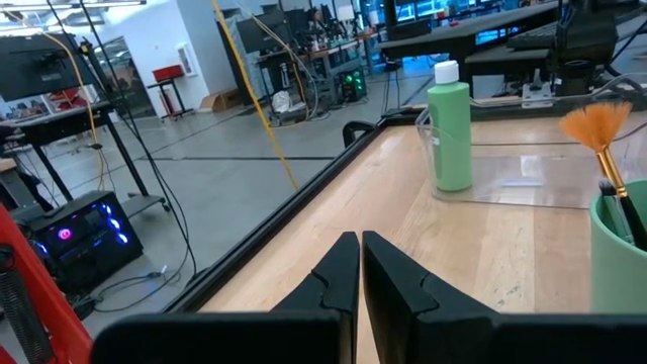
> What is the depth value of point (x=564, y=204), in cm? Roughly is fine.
Roughly 38 cm from the viewpoint.
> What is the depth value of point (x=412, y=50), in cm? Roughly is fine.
Roughly 128 cm from the viewpoint.
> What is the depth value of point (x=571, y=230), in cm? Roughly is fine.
Roughly 34 cm from the viewpoint.
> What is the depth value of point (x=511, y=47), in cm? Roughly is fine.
Roughly 102 cm from the viewpoint.
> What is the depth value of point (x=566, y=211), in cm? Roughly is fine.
Roughly 37 cm from the viewpoint.
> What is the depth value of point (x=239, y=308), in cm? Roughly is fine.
Roughly 34 cm from the viewpoint.
